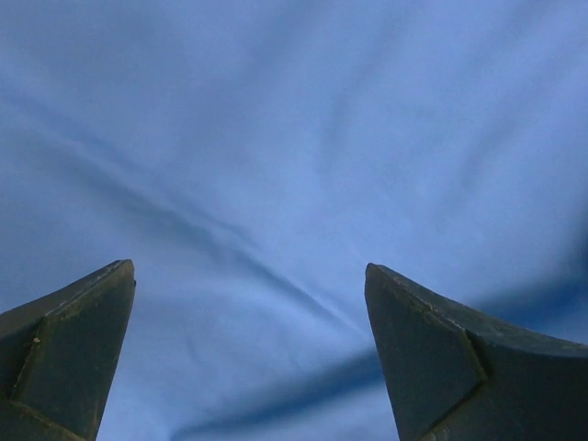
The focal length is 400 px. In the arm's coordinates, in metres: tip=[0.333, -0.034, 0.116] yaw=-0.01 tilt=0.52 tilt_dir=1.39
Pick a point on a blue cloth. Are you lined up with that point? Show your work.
Blue cloth: pixel (256, 144)
Where the gripper would land: (235, 196)
Gap right in the image ≈ 0.013 m
Gap up in the image ≈ 0.031 m
Image right, in the arm's axes = (cos(yaw), sin(yaw)) = (cos(-0.01), sin(-0.01)) = (1.000, -0.010)
Image up, in the arm's axes = (-sin(yaw), cos(yaw)) = (0.010, 1.000)
Move = gap right · image right + gap up · image up = 0.013 · (1.000, -0.010) + 0.031 · (0.010, 1.000) = (0.013, 0.031) m
New position = tip + move = (0.333, -0.034) + (0.013, 0.031) = (0.346, -0.003) m
Length of the move = √(0.013² + 0.031²) = 0.034 m
Lined up (within 0.02 m)? 0.034 ≥ 0.02, so no
